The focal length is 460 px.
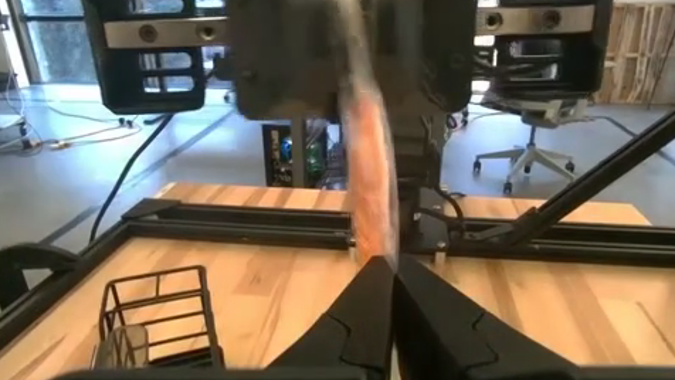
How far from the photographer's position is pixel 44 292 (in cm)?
49.3

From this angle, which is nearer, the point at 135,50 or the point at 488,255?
the point at 135,50

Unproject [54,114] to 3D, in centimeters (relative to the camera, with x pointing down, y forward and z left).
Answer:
(-70.2, 430.7, 261.5)

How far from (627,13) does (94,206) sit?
425.0 cm

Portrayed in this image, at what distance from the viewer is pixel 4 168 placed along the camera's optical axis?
3.272 metres

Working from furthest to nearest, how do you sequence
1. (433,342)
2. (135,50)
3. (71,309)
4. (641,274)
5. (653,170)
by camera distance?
1. (653,170)
2. (641,274)
3. (71,309)
4. (135,50)
5. (433,342)

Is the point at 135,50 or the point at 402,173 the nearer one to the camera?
the point at 135,50

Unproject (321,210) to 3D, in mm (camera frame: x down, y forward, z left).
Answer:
(30, 667, 23)

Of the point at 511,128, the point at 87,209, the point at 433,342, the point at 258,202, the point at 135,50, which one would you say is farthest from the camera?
the point at 511,128

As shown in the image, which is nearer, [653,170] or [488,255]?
[488,255]

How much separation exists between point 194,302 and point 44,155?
3666 millimetres

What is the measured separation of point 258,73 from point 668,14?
4.691m

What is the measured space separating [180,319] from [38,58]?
17.673 feet

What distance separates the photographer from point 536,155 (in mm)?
2885

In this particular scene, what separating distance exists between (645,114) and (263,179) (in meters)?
3.382

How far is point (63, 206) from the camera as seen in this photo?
2.673 m

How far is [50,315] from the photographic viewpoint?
18.80 inches

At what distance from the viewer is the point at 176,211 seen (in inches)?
26.25

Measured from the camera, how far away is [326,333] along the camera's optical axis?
0.220 ft

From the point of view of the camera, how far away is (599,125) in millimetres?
3832

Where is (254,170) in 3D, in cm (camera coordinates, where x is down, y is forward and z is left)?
(-12.8, 311.8, 55.5)

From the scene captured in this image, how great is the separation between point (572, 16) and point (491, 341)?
0.143 m

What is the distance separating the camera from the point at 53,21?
15.142 ft
